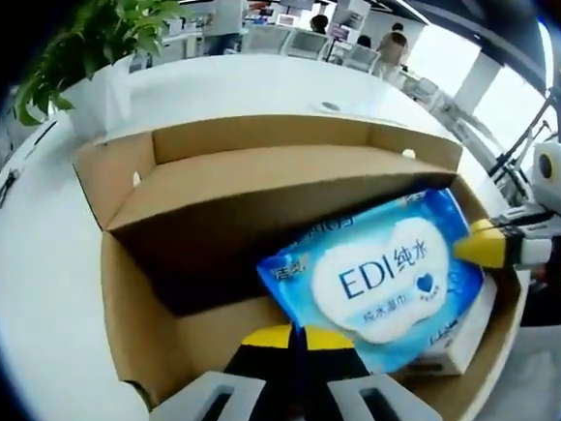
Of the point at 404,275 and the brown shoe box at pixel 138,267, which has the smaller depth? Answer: brown shoe box at pixel 138,267
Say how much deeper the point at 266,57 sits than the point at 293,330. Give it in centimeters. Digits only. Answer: 56.7
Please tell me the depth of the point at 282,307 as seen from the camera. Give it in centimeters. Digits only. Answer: 10.6
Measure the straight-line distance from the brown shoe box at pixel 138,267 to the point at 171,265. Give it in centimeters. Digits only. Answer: 2.0
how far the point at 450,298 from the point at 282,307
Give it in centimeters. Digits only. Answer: 12.6
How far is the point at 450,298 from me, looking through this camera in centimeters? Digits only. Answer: 10.2
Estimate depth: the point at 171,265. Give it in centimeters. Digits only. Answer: 10.1
